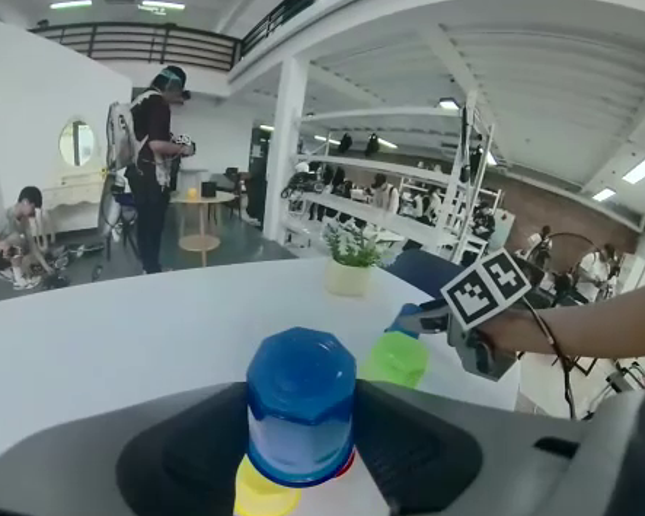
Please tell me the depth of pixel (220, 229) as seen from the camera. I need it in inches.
133.5

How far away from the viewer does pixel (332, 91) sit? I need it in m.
3.919

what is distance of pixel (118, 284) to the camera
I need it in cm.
38.9

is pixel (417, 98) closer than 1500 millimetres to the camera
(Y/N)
N

